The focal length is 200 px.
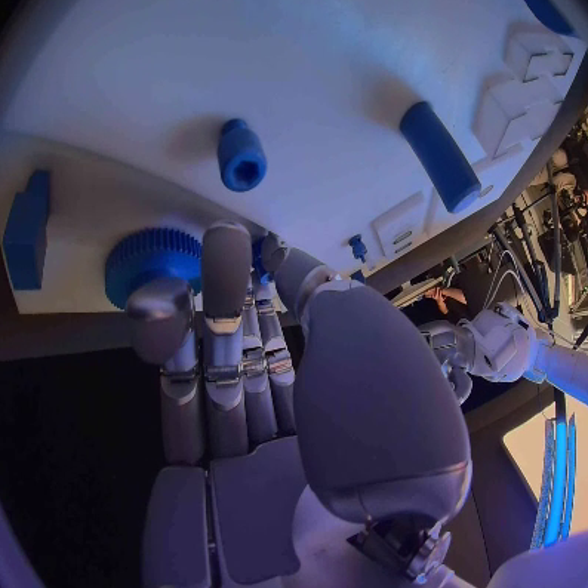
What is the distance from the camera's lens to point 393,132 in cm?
7.0

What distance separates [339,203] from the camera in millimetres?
116

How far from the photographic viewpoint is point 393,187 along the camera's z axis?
0.117 m

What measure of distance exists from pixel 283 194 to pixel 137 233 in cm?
6.8

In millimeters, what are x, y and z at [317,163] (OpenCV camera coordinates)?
(9, -45, 79)

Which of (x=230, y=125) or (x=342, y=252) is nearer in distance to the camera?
(x=230, y=125)

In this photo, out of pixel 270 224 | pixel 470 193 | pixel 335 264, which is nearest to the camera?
pixel 470 193

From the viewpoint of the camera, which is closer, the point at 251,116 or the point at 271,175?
the point at 251,116

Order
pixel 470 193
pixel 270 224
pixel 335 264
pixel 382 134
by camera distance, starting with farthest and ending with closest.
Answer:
pixel 335 264 > pixel 270 224 > pixel 382 134 > pixel 470 193

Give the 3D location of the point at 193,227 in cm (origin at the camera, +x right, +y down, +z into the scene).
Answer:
(-4.5, -2.4, 8.3)

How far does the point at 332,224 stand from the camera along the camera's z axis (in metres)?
0.136

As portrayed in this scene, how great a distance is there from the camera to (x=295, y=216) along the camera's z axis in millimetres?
112

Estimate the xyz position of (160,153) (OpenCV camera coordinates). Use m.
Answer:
(-0.038, -0.033, 0.046)

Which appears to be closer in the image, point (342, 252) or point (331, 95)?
point (331, 95)

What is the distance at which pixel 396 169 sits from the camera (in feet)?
0.324

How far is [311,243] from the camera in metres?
0.149

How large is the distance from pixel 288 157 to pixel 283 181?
0.013 metres

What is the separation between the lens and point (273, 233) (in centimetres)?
11.6

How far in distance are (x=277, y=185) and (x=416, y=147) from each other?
0.059 m

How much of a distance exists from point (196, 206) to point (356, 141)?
0.067 metres

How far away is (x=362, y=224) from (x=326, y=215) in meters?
0.048

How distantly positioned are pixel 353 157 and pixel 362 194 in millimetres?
37

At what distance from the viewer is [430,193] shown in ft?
0.448
